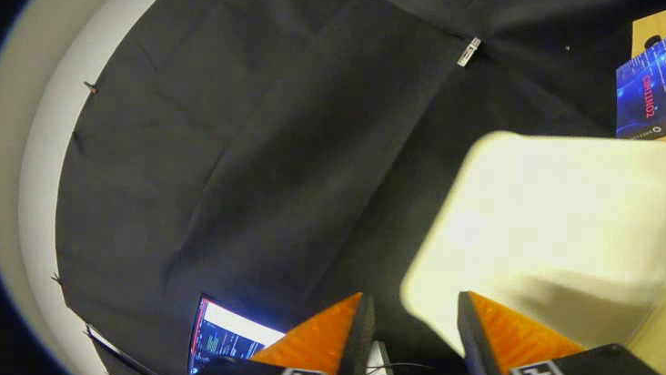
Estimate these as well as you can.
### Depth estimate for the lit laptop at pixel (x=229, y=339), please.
627mm.

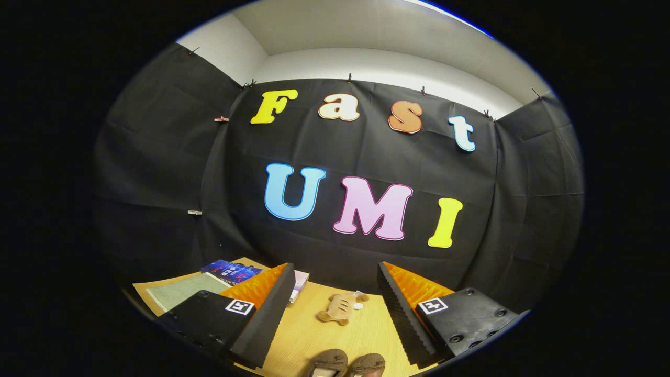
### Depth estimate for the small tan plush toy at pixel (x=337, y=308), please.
483mm.

